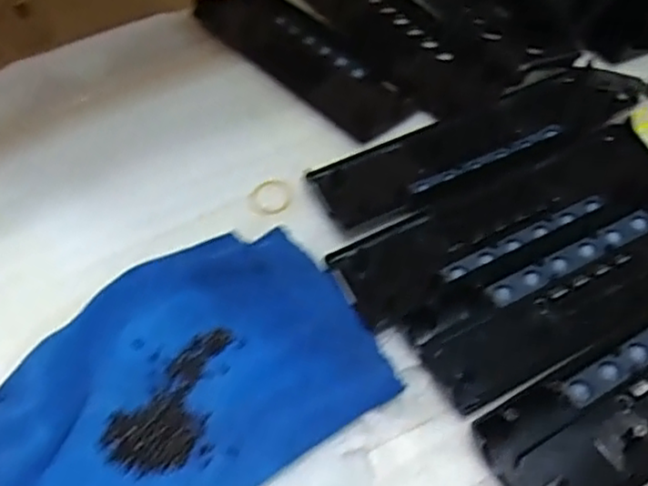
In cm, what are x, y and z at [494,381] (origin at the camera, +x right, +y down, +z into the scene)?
(9.6, 7.8, 38.0)

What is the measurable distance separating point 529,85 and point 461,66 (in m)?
0.056

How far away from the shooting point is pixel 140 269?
17.42 inches

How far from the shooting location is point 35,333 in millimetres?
423

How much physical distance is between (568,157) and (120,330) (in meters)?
0.322

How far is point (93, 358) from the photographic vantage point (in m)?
0.396

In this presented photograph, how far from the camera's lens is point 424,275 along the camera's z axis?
41.7cm

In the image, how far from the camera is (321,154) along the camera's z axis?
51.2 centimetres

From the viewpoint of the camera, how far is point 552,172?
47.2 centimetres

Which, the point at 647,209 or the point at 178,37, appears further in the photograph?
the point at 178,37

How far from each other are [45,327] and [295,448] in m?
0.177

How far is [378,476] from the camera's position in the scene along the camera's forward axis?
35.3 centimetres

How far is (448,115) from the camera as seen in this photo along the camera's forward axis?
0.513 meters

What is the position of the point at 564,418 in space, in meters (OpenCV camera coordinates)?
(0.129, 0.094, 0.362)

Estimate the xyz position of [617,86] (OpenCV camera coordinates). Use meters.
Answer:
(0.221, -0.118, 0.508)

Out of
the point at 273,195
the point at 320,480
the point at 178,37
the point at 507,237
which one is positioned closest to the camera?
the point at 320,480

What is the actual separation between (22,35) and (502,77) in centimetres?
81.8

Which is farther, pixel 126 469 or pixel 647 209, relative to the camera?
pixel 647 209

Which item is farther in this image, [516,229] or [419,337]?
[516,229]

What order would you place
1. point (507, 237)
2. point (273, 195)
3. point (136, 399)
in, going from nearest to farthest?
point (136, 399)
point (507, 237)
point (273, 195)

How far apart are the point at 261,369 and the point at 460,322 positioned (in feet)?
0.393

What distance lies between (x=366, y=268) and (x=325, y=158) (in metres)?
0.109

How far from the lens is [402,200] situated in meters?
0.463
